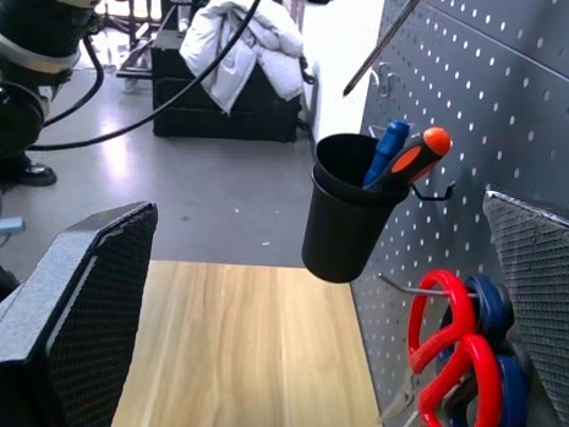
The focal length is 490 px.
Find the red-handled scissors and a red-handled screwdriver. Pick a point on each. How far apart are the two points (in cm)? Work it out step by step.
Red-handled scissors: at (474, 354), depth ≈ 25.1 cm
Red-handled screwdriver: at (416, 158), depth ≈ 34.5 cm
Offset in the image plane ≈ 10.6 cm
Depth offset = 34.5 − 25.1 = 9.4 cm
Total distance = √(offset in the image plane² + depth offset²) = √(10.6² + 9.4²) = 14.2 cm
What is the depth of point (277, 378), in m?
0.532
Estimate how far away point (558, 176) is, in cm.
27.3
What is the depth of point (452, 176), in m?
0.404
